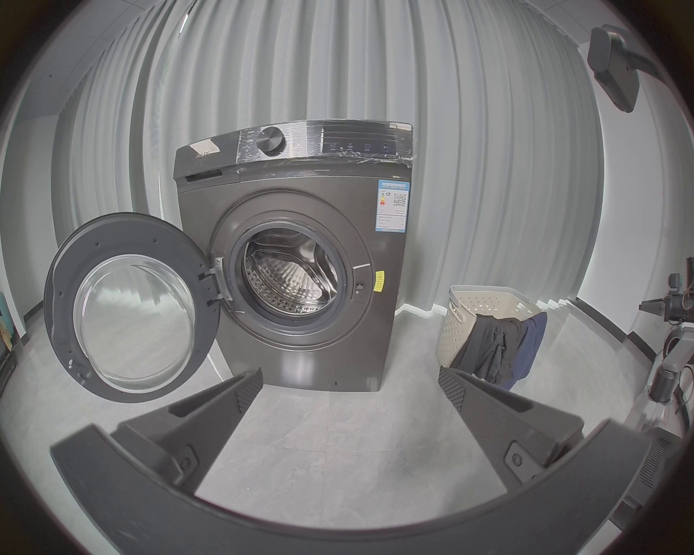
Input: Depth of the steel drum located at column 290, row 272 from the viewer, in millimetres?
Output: 764 mm
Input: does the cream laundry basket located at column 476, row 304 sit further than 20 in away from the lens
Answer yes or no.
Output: Yes
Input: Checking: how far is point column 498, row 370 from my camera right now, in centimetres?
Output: 50.4 cm
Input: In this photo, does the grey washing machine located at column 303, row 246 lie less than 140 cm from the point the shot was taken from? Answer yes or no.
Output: Yes
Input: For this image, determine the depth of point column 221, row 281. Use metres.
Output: 0.468 m
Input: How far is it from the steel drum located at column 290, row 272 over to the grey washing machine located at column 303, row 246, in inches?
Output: 5.0 in
